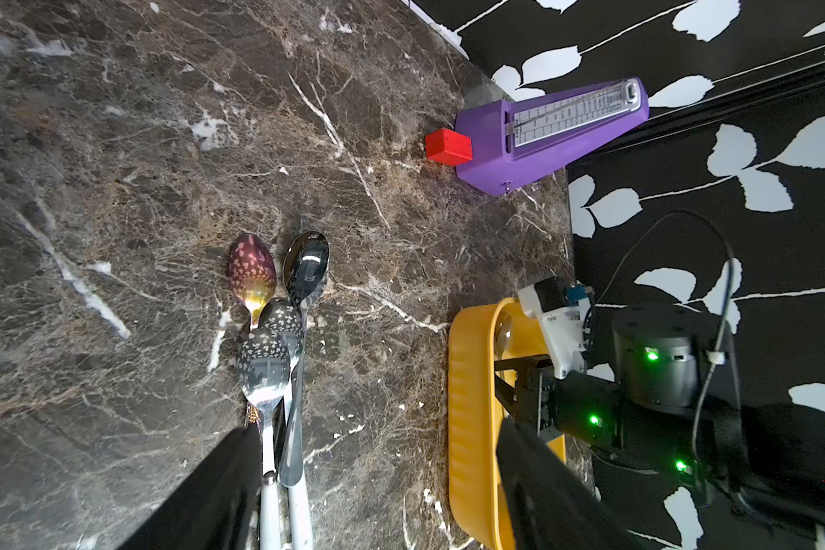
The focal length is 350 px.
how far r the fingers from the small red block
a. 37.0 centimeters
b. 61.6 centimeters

a. 37.0 centimeters

